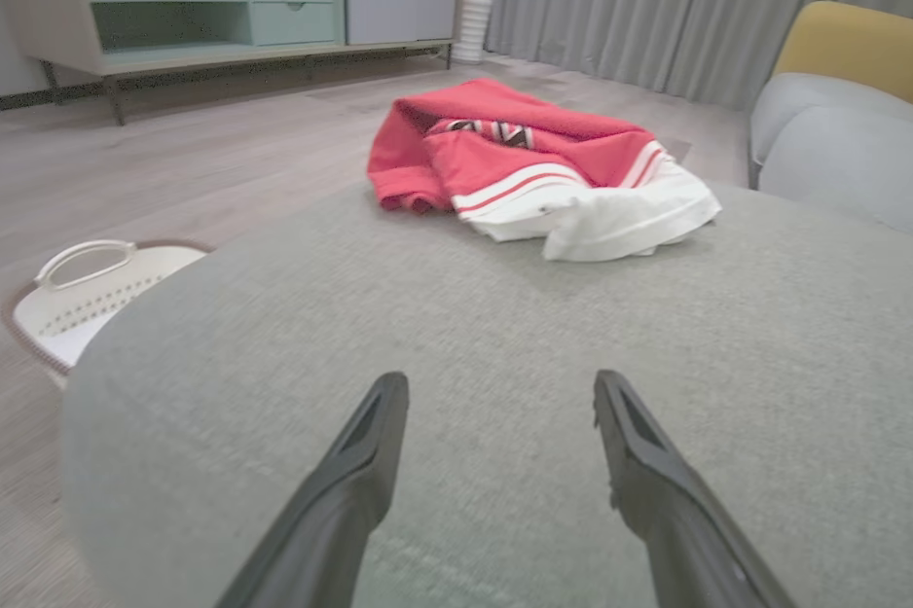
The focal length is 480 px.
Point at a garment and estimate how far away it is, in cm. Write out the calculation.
Pixel: (537, 171)
Edge pixels: (382, 127), (700, 226)
Span in the image = √((700 − 382)² + (226 − 127)²) = 333 px
True span ≈ 21.8 cm
Depth = focal length × true span ÷ span in the image = 480 × 21.8 ÷ 333 = 31.4 cm
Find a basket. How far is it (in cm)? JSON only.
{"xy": [94, 287], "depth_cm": 59.5}
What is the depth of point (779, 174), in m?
1.166
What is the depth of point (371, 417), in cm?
8.9
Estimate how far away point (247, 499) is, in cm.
17.0
